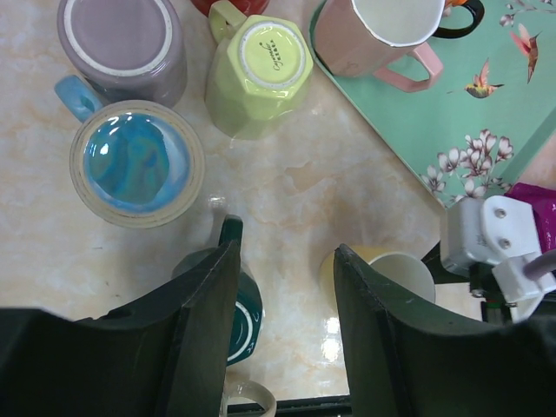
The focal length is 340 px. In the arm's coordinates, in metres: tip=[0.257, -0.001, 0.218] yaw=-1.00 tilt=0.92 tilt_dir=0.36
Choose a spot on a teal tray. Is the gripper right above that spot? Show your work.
Teal tray: at (467, 145)
Spot straight below the gripper: (242, 235)
Offset right in the image ≈ 0.279 m
Offset up in the image ≈ 0.101 m
Image right, in the arm's axes = (cos(yaw), sin(yaw)) = (cos(-1.00), sin(-1.00)) = (0.540, -0.841)
Image up, in the arm's axes = (-sin(yaw), cos(yaw)) = (0.841, 0.540)
Move = offset right × image right + offset up × image up = 0.279 × (0.540, -0.841) + 0.101 × (0.841, 0.540) = (0.236, -0.180) m
New position = tip + move = (0.257, -0.001) + (0.236, -0.180) = (0.493, -0.181) m
Length of the move = √(0.236² + (-0.180)²) = 0.297 m
Lined up (within 0.02 m)? 0.297 ≥ 0.02, so no
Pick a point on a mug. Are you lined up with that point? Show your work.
Mug: at (124, 43)
Spot straight below the gripper: (242, 235)
Offset right in the image ≈ -0.088 m
Offset up in the image ≈ 0.139 m
Image right, in the arm's axes = (cos(yaw), sin(yaw)) = (cos(-1.00), sin(-1.00)) = (0.540, -0.841)
Image up, in the arm's axes = (-sin(yaw), cos(yaw)) = (0.841, 0.540)
Move = offset right × image right + offset up × image up = -0.088 × (0.540, -0.841) + 0.139 × (0.841, 0.540) = (0.069, 0.149) m
New position = tip + move = (0.257, -0.001) + (0.069, 0.149) = (0.326, 0.148) m
Length of the move = √(0.069² + 0.149²) = 0.164 m
Lined up (within 0.02 m)? 0.164 ≥ 0.02, so no
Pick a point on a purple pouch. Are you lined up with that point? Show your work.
Purple pouch: at (541, 197)
Spot straight below the gripper: (242, 235)
Offset right in the image ≈ 0.337 m
Offset up in the image ≈ 0.037 m
Image right, in the arm's axes = (cos(yaw), sin(yaw)) = (cos(-1.00), sin(-1.00)) = (0.540, -0.841)
Image up, in the arm's axes = (-sin(yaw), cos(yaw)) = (0.841, 0.540)
Move = offset right × image right + offset up × image up = 0.337 × (0.540, -0.841) + 0.037 × (0.841, 0.540) = (0.213, -0.263) m
New position = tip + move = (0.257, -0.001) + (0.213, -0.263) = (0.470, -0.264) m
Length of the move = √(0.213² + (-0.263)²) = 0.338 m
Lined up (within 0.02 m)? 0.338 ≥ 0.02, so no
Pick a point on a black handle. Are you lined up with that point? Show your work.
Black handle: at (458, 34)
Spot straight below the gripper: (242, 235)
Offset right in the image ≈ 0.220 m
Offset up in the image ≈ 0.202 m
Image right, in the arm's axes = (cos(yaw), sin(yaw)) = (cos(-1.00), sin(-1.00)) = (0.540, -0.841)
Image up, in the arm's axes = (-sin(yaw), cos(yaw)) = (0.841, 0.540)
Move = offset right × image right + offset up × image up = 0.220 × (0.540, -0.841) + 0.202 × (0.841, 0.540) = (0.289, -0.076) m
New position = tip + move = (0.257, -0.001) + (0.289, -0.076) = (0.546, -0.077) m
Length of the move = √(0.289² + (-0.076)²) = 0.299 m
Lined up (within 0.02 m)? 0.299 ≥ 0.02, so no
